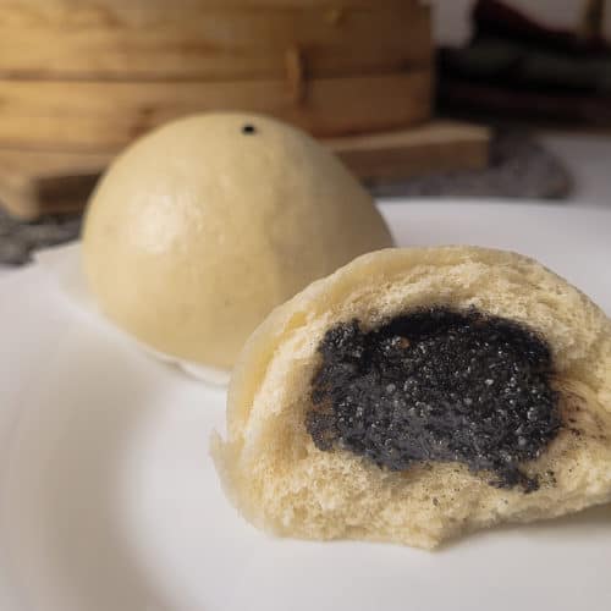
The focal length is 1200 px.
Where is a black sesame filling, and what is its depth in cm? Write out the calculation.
Pixel: (438, 392)
Endpoints: (313, 383), (555, 402)
Size in pixels = sqrt((555 - 313)**2 + (402 - 383)**2) = 243 px
Physical size ~ 4.3 cm
Depth = focal length * physical size / size in pixels = 1200 * 4.3 / 243 = 21.2 cm
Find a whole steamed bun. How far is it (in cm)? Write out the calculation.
Pixel: (220, 230)
Endpoints: (88, 281), (352, 179)
Size in pixels = sqrt((352 - 88)**2 + (281 - 179)**2) = 283 px
Physical size ~ 6.0 cm
Depth = focal length * physical size / size in pixels = 1200 * 6.0 / 283 = 25.4 cm
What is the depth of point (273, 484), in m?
0.22
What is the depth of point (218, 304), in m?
0.25
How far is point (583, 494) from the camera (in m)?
0.21
